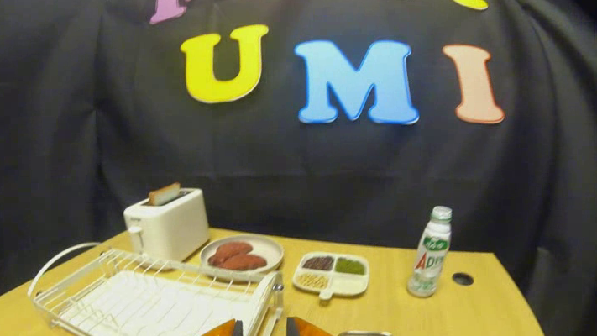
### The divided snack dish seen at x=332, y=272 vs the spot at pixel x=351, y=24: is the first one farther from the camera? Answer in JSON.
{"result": false}

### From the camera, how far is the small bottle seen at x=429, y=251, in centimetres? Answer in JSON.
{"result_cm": 43.7}

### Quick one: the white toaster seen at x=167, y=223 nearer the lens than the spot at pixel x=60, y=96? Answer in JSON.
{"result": true}

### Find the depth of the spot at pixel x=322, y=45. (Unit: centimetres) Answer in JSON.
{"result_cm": 74.5}

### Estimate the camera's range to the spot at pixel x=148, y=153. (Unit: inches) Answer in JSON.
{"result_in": 33.8}

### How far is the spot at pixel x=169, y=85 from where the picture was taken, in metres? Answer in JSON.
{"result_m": 0.821}

